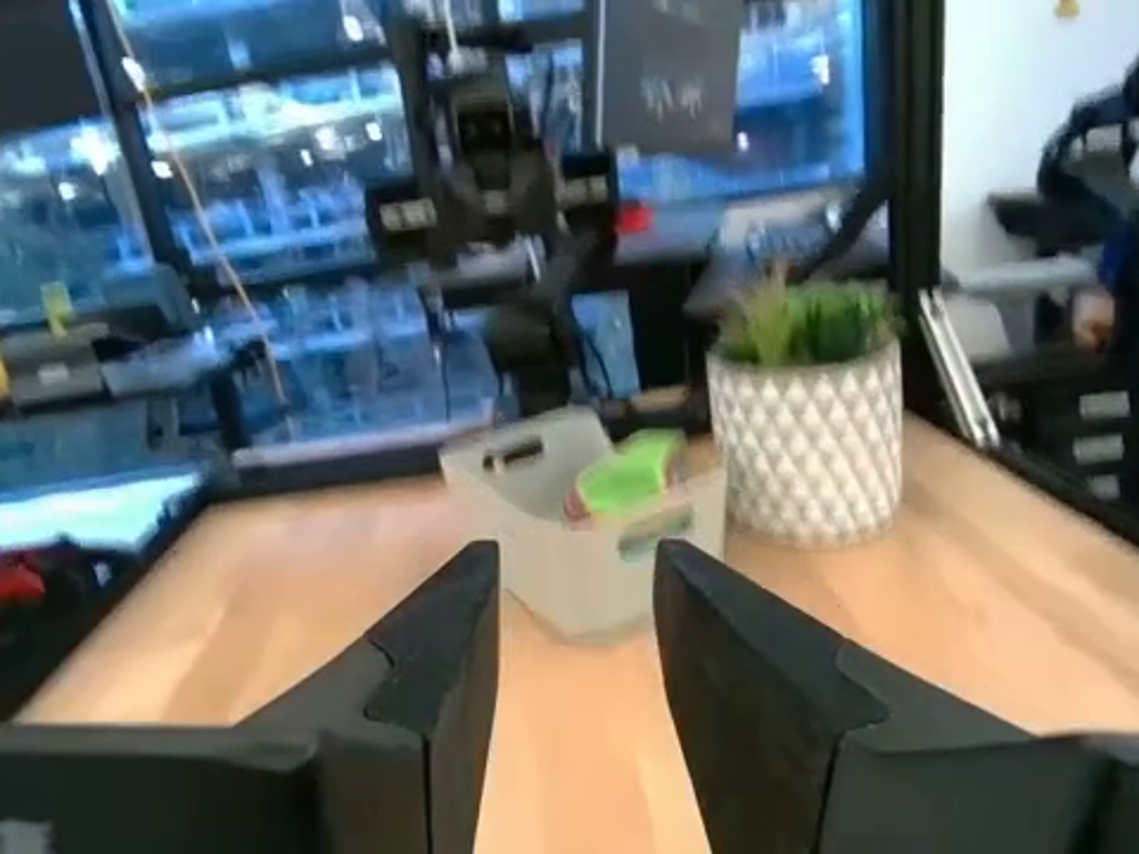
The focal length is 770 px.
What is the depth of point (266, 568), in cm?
64.0
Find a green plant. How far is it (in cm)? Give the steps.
Position in the image: (810, 323)
Edge pixels: (724, 320), (895, 320)
Apparent size = 895 - 724 = 171 px
Real size ~ 11.4 cm
Distance = focal length * real size / apparent size = 770 * 11.4 / 171 = 51.3 cm
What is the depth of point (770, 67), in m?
3.276
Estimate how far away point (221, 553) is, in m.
0.681
